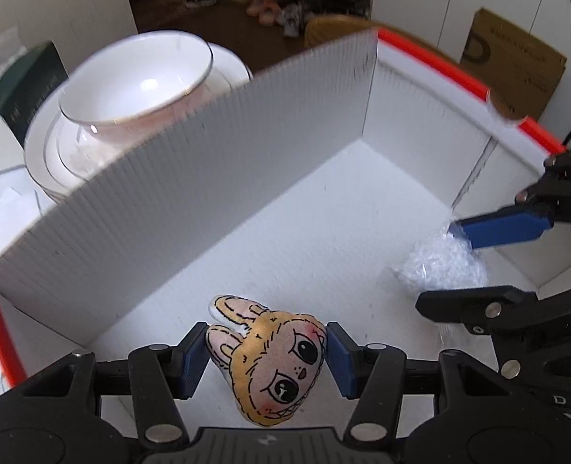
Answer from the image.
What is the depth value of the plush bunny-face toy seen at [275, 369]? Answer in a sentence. It's roughly 12.5 centimeters from the lens.
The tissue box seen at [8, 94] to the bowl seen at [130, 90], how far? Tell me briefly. Estimated: 14.7 centimeters.
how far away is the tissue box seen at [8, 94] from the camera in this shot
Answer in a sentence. That's 24.0 centimeters.
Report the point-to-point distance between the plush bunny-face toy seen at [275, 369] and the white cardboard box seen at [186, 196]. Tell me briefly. 10.6 centimeters or so.
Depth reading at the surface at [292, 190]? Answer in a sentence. Its depth is about 26.2 centimeters.
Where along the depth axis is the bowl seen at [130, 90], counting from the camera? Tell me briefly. About 23.9 centimeters from the camera.
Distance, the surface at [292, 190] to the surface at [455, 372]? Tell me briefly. About 19.8 centimeters, straight-line.
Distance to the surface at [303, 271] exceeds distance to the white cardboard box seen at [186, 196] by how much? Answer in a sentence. Depth difference is 4.3 centimeters.
